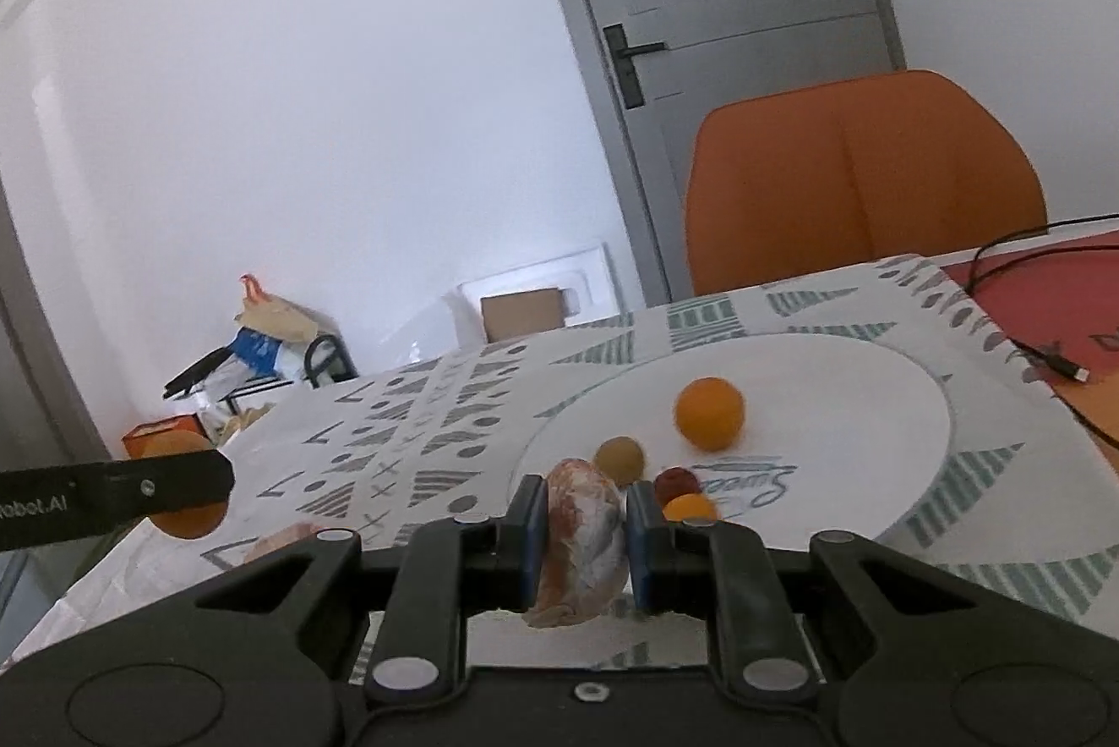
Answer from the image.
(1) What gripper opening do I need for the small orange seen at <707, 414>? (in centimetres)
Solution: 3.7 centimetres
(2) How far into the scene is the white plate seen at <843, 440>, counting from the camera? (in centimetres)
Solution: 29.2 centimetres
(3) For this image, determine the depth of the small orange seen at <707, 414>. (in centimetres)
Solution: 32.1 centimetres
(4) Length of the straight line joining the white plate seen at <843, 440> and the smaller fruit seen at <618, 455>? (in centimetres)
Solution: 11.4 centimetres
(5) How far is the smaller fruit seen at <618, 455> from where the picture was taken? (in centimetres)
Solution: 31.6 centimetres
